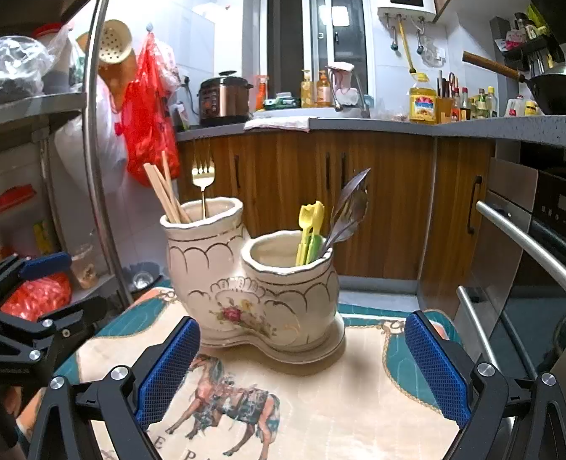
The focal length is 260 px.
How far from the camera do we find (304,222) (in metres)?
0.26

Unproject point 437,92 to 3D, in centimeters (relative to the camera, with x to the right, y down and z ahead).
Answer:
(81.1, -76.5, 107.9)

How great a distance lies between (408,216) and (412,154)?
10.34 inches

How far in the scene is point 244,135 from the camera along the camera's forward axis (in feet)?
3.50

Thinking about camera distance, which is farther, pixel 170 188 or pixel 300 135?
pixel 300 135

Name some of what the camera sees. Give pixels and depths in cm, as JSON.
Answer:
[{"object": "gold fork", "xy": [203, 186], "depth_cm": 28.1}, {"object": "mat", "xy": [345, 408], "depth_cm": 18.3}, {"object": "spoon", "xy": [351, 202], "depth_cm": 20.5}, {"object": "holder", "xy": [252, 278], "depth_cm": 21.8}]

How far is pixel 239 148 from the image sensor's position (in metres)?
1.10

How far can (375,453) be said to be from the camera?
13.6 cm

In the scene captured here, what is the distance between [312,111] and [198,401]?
1.57 meters

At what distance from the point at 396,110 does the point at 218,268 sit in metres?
1.44

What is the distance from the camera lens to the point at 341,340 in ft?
0.79

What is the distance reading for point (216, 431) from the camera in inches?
6.61

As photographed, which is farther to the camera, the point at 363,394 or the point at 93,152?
the point at 93,152

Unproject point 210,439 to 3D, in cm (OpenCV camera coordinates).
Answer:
(-6.6, 17.4, 16.0)

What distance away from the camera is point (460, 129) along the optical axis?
0.53 metres

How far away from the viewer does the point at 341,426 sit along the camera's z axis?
166 millimetres

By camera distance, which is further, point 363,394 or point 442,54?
point 442,54

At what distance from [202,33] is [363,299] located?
1.78 m
